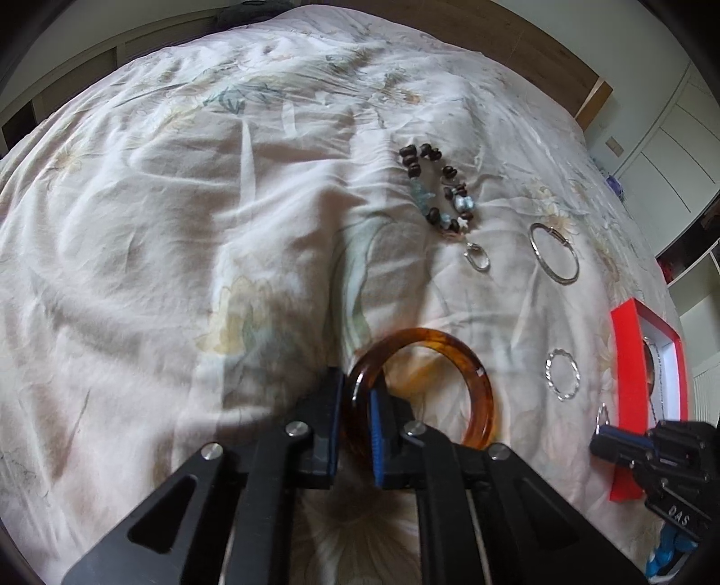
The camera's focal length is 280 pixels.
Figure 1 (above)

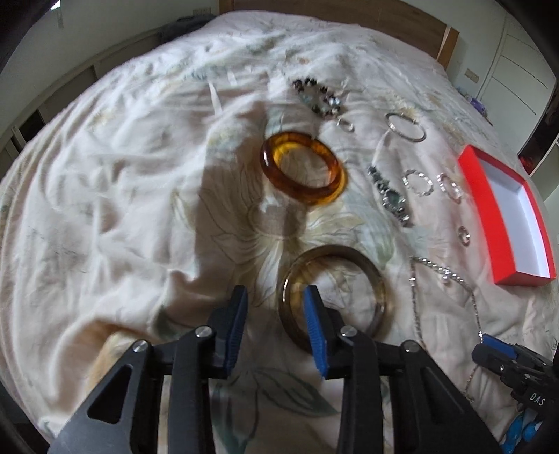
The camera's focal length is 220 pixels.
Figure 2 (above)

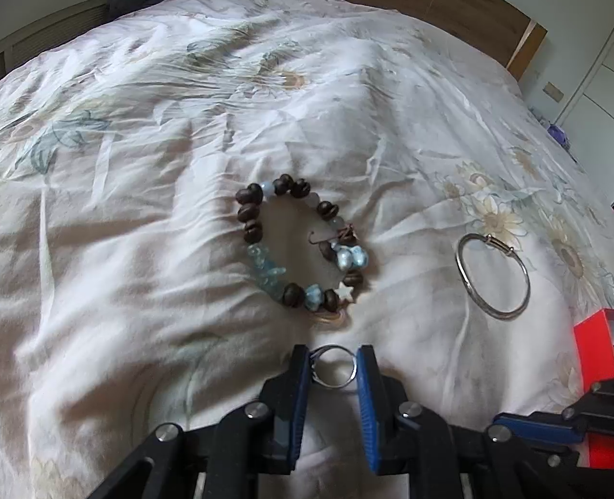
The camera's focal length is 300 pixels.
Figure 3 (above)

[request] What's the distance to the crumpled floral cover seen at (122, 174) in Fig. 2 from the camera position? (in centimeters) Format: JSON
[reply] {"result_cm": 15.3}
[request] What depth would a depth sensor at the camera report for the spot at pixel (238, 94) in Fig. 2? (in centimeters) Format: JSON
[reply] {"result_cm": 23.0}
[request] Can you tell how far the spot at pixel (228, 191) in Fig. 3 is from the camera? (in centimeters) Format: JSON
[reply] {"result_cm": 13.5}
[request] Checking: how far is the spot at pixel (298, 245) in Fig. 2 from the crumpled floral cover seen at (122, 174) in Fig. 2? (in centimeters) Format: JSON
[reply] {"result_cm": 16.8}
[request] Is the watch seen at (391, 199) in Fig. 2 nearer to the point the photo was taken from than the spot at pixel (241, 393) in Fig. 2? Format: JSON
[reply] {"result": false}
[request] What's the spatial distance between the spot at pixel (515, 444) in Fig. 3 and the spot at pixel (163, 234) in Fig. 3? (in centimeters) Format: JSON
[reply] {"result_cm": 15.1}
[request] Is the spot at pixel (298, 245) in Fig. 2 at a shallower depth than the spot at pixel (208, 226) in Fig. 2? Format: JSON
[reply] {"result": false}
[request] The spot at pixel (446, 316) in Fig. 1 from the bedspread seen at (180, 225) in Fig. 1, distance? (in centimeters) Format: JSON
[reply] {"result_cm": 15.1}
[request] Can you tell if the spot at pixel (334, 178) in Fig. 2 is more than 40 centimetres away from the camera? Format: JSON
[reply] {"result": false}
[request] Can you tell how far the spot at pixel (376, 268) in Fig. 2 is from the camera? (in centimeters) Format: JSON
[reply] {"result_cm": 14.4}
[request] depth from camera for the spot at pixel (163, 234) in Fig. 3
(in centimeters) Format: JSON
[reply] {"result_cm": 12.4}
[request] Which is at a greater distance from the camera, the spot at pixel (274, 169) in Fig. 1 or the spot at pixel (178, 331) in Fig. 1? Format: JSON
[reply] {"result": "spot at pixel (274, 169) in Fig. 1"}
